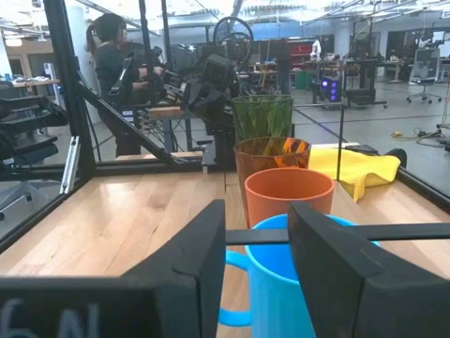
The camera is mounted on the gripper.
**Question:** Please identify which of the handle and the orange cup is closest to the gripper fingertips.
**Answer:** The handle.

